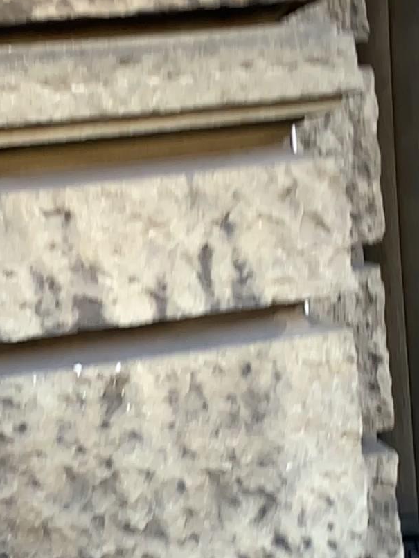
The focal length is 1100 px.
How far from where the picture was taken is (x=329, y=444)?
2005 millimetres

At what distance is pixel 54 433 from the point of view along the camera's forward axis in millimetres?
1872

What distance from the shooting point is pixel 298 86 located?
1.87 meters

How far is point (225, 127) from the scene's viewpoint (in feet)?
6.44

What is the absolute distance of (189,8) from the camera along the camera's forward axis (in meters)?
1.86

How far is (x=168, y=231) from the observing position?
6.19ft

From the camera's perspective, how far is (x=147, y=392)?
1.91 metres

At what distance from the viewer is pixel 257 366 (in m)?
1.95

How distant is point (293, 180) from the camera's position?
6.30 feet
